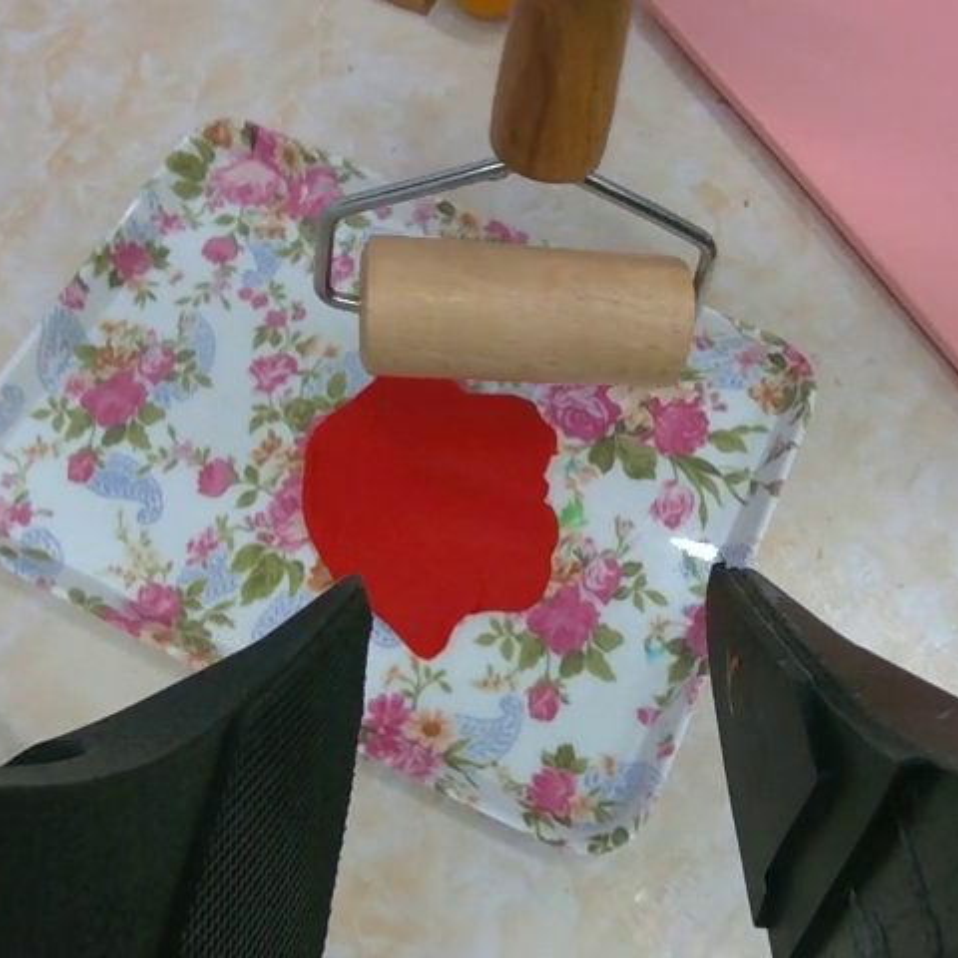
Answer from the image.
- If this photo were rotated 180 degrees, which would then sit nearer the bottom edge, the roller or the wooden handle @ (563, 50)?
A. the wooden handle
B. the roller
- A.
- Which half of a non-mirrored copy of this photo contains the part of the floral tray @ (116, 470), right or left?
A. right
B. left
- B.
